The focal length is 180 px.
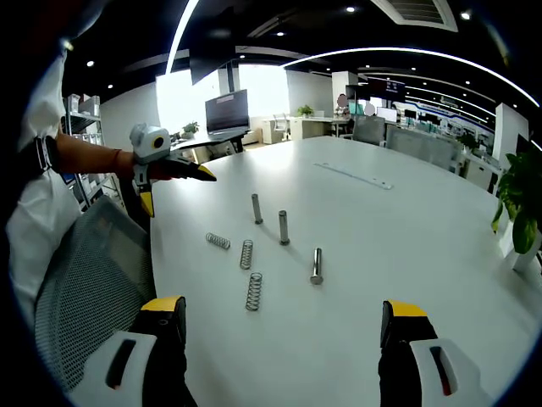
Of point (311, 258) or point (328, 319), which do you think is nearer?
point (328, 319)

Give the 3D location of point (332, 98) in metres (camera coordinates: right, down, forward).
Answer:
(1.823, -4.008, 4.971)

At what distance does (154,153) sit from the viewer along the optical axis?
0.262 metres

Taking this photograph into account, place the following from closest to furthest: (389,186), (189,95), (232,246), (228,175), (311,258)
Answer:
(311,258)
(232,246)
(389,186)
(228,175)
(189,95)

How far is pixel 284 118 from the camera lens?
3868 mm

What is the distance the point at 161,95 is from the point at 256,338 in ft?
14.683

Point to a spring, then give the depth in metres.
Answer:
[255,292], 0.218 metres

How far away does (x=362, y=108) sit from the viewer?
9.931 ft

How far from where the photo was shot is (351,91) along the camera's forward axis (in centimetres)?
292.7

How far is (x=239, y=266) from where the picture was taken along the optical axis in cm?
25.8

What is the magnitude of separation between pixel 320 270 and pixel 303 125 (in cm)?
382.6

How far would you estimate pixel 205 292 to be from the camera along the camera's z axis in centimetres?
22.0

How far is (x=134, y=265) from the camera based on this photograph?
248 mm

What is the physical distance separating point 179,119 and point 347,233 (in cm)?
425.5

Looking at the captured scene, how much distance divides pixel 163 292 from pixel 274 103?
16.685 ft

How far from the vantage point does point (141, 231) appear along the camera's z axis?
0.338 metres

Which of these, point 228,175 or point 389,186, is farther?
point 228,175

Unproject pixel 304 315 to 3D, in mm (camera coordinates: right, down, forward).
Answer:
(30, 114, 186)
